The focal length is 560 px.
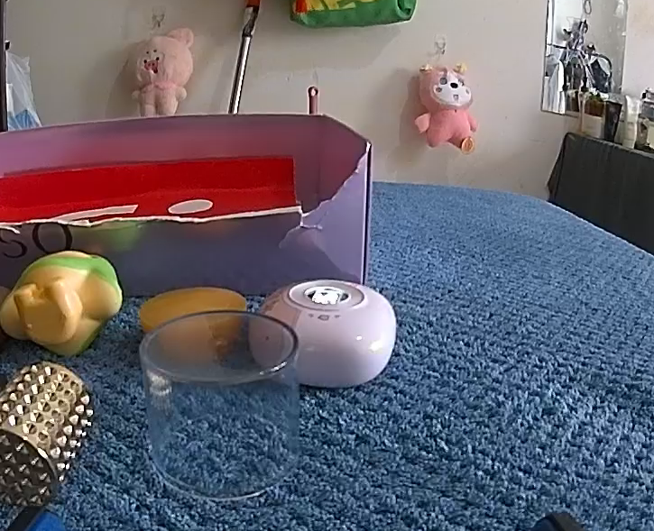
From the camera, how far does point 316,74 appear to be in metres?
1.465

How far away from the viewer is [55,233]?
0.706 ft

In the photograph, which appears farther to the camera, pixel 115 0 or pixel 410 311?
pixel 115 0

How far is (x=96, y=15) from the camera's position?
4.358ft

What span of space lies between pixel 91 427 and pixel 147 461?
2.4 cm

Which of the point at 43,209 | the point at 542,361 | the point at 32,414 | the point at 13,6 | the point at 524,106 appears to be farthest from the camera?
the point at 524,106

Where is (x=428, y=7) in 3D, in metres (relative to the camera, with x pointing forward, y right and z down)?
(1.460, 0.295, -0.753)

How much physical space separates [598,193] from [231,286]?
1443 mm

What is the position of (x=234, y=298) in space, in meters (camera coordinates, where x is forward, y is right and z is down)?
(0.200, -0.034, 0.012)

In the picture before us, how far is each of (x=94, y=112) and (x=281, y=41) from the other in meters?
0.544

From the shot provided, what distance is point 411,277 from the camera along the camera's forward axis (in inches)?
10.97

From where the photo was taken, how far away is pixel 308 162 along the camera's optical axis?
439 millimetres

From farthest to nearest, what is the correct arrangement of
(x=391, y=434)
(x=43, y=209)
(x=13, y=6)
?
(x=13, y=6) > (x=43, y=209) > (x=391, y=434)

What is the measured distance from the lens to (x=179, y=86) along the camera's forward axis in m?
1.361

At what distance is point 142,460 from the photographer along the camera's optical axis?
0.132m

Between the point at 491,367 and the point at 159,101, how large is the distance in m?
1.335

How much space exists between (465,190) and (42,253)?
1.417 feet

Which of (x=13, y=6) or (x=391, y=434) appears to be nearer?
(x=391, y=434)

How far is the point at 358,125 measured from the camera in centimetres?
152.3

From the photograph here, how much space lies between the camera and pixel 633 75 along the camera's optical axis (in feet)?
5.297

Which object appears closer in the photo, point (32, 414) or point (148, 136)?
point (32, 414)

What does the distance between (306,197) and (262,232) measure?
19.8 cm

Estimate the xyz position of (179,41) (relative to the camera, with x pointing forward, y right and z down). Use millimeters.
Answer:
(1348, -374, -605)
